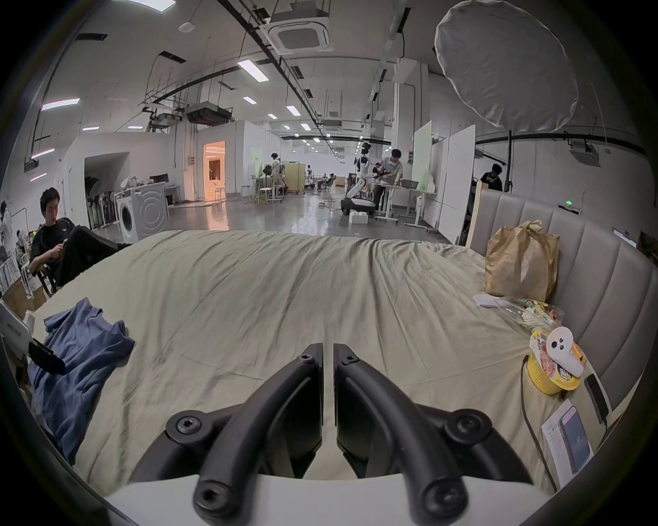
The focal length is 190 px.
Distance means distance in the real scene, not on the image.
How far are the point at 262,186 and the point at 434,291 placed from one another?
20.966 ft

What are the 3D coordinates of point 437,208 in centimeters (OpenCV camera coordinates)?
(201.9, -103.4, 318.5)

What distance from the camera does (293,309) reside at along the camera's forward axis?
0.424 metres

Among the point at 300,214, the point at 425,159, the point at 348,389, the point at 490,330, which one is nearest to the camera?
the point at 348,389

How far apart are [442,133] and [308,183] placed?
4.940 metres

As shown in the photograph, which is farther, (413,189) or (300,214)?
(300,214)

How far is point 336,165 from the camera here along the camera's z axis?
6.380 metres

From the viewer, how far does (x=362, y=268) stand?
24.91 inches

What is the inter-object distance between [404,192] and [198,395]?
5362mm

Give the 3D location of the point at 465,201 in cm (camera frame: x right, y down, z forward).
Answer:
(181.9, -82.6, 210.4)

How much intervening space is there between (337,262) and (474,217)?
2.791ft

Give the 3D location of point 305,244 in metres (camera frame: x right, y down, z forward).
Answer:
(-0.099, -0.079, 0.818)

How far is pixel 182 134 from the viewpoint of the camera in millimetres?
4638

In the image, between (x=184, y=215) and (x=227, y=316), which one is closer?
(x=227, y=316)

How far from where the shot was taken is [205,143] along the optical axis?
5.372m

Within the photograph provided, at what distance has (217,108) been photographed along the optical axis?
4446 mm

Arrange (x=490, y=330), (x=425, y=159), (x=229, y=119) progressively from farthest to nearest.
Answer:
(x=229, y=119) > (x=425, y=159) > (x=490, y=330)

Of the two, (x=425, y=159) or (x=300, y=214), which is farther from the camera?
(x=300, y=214)

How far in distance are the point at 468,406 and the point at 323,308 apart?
0.356 metres

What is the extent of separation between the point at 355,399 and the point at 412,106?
6804 mm

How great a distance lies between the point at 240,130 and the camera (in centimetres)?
527.5

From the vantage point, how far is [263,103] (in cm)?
526.6

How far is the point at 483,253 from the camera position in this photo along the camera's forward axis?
2.614 feet
